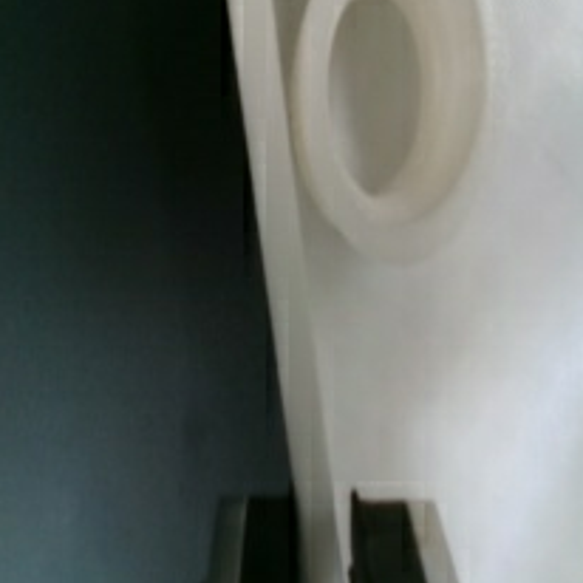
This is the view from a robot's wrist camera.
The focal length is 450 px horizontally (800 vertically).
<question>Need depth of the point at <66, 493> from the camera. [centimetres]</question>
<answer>About 10.8 centimetres</answer>
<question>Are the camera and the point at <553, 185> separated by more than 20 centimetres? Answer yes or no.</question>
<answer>No</answer>
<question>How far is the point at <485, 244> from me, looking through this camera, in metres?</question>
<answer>About 0.107 metres</answer>
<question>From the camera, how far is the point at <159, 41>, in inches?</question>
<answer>About 4.0 inches</answer>
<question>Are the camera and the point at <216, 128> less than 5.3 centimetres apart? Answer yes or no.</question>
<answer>No</answer>
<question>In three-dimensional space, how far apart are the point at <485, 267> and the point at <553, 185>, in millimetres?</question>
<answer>About 19 millimetres</answer>
